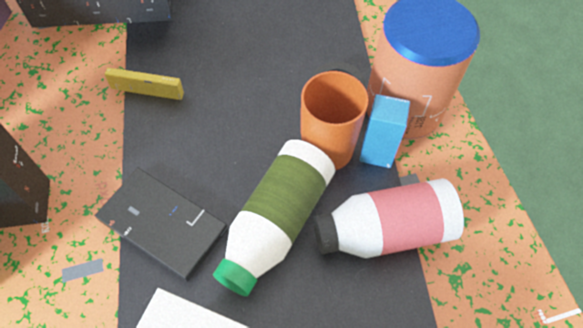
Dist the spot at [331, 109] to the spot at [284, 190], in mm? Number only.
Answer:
99
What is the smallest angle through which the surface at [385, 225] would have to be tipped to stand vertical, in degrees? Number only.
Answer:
63
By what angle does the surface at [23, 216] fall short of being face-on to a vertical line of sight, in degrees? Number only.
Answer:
90
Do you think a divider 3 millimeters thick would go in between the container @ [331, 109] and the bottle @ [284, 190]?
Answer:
Yes.
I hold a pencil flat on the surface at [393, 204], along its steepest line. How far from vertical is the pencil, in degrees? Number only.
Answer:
82
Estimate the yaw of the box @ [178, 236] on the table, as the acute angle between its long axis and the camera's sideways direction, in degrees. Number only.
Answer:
33
